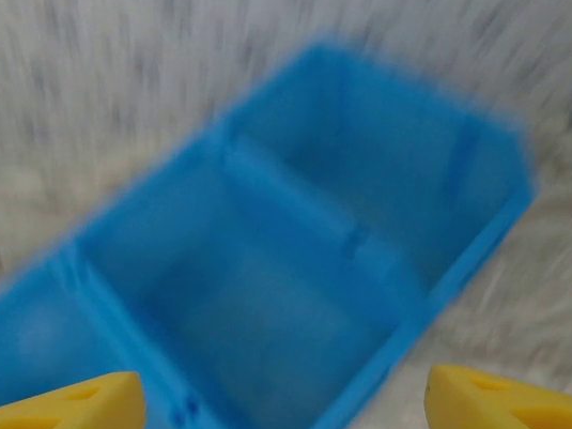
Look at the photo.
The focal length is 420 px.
Along the camera's viewing axis, pixel (x=430, y=245) is 39.1 cm out.
Seen from the camera, pixel (x=317, y=81) lies at a depth of 41.8 cm.
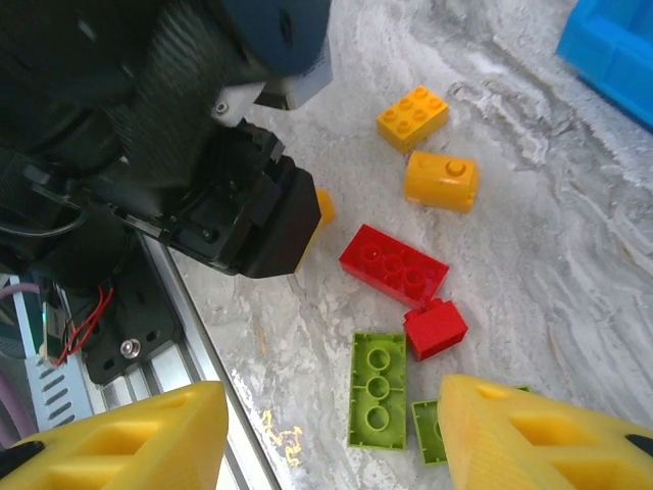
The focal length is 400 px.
Along the camera's viewing axis, pixel (x=417, y=399) is 23.8 cm out.
Seen from the camera, pixel (x=201, y=284) lies at a depth of 30.1 cm.
